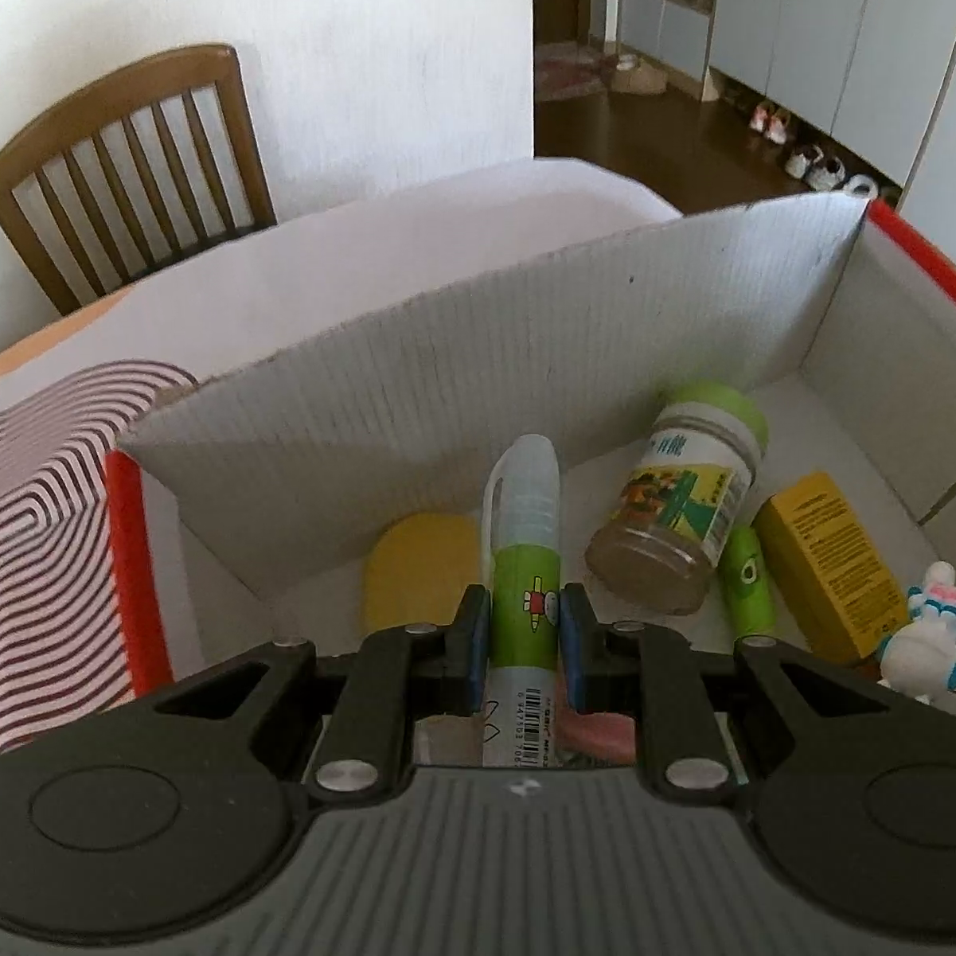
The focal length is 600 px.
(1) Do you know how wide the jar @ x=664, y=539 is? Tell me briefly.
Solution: Roughly 4.0 centimeters.
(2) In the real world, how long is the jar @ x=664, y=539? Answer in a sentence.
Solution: It's about 8.9 centimeters long.
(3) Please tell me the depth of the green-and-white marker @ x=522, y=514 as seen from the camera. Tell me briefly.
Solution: 16.8 centimeters or so.
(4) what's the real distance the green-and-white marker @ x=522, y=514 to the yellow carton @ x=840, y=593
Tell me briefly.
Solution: roughly 12.0 centimeters
